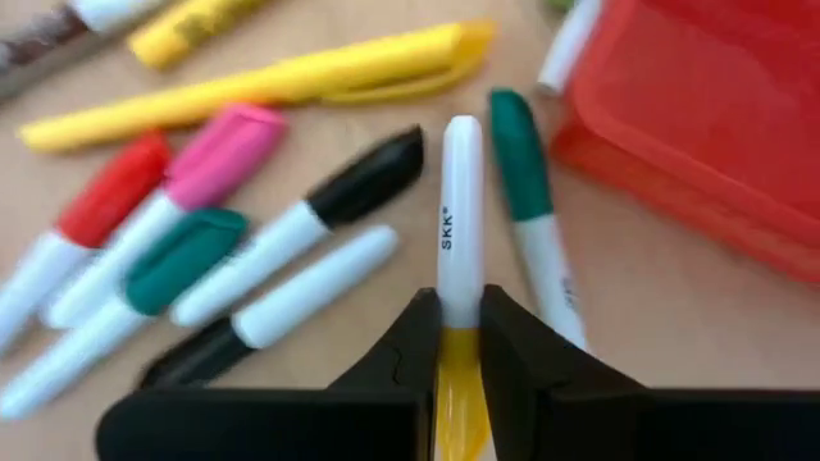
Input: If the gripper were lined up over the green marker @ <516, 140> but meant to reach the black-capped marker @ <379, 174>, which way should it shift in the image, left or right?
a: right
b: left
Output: b
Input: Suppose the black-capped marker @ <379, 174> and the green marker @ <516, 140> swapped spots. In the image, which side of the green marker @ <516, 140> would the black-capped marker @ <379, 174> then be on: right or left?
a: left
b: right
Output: b
